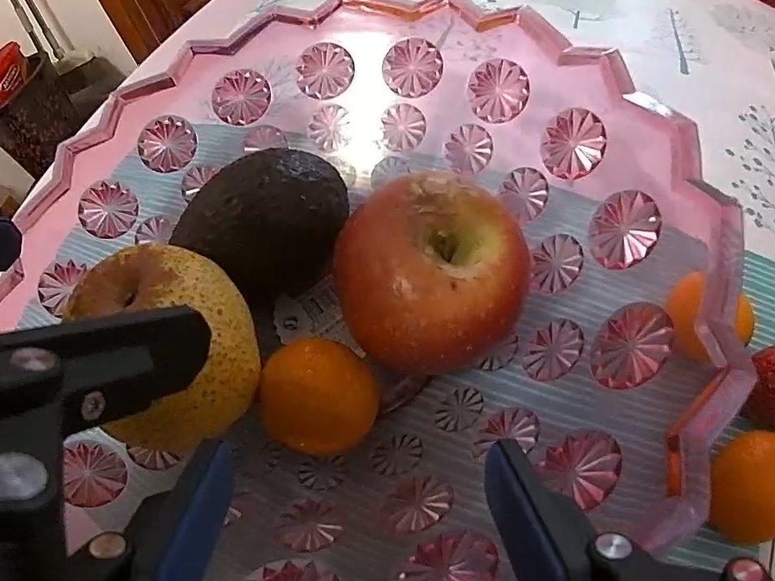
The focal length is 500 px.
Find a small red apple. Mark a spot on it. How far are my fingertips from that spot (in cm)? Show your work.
Where the fingertips would meet: pixel (362, 454), depth ≈ 12.9 cm
Small red apple: pixel (430, 259), depth ≈ 14.0 cm
Ahead = object depth - fingertip depth = 14.0 - 12.9 = 1.1 cm
Right of the fingertips ≈ 2.0 cm
Down from the fingertips ≈ -5.3 cm
Total distance = sqrt(ahead^2 + right^2 + down^2) = sqrt(1.1^2 + 2.0^2 + (-5.3)^2) = 5.8 cm
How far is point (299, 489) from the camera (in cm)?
16.0
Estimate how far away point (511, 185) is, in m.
0.191
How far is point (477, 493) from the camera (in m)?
0.137
